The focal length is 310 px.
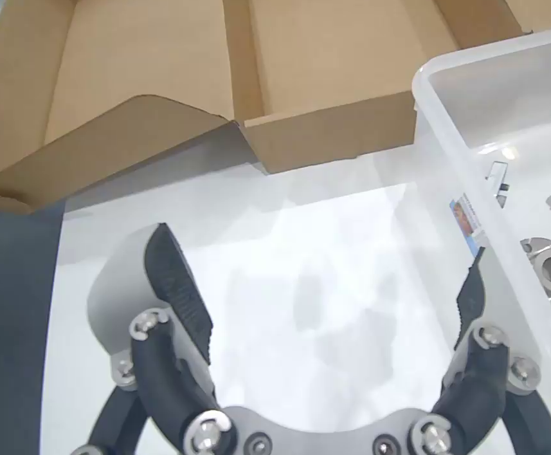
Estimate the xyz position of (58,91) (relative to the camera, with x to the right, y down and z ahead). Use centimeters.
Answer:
(-21.6, -13.5, 31.7)

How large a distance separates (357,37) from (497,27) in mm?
129

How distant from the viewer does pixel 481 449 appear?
0.561 ft

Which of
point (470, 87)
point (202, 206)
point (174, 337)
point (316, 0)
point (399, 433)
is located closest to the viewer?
point (399, 433)

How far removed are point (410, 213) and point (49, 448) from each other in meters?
0.33

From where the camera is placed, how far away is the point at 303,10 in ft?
1.10

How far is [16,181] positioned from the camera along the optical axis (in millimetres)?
231

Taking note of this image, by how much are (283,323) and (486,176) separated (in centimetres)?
19.4

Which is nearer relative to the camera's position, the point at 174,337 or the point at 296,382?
the point at 174,337

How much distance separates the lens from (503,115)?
22.3cm

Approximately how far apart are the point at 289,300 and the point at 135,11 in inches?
12.63

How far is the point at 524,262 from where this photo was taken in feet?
0.42

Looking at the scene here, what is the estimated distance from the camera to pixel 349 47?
0.30 meters

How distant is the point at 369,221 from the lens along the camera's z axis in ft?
0.77

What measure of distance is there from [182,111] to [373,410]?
22.7 centimetres

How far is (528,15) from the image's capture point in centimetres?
27.9

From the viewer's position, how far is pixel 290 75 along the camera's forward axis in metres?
0.31

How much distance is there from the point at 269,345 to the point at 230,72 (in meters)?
0.20

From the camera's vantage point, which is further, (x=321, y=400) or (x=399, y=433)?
(x=321, y=400)

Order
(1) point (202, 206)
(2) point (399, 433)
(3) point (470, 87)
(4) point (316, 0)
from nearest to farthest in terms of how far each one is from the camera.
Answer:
1. (2) point (399, 433)
2. (3) point (470, 87)
3. (1) point (202, 206)
4. (4) point (316, 0)

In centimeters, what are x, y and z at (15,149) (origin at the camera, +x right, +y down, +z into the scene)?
(-22.6, -6.7, 27.5)

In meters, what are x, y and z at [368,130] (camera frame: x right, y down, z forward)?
(0.070, -0.073, 0.229)
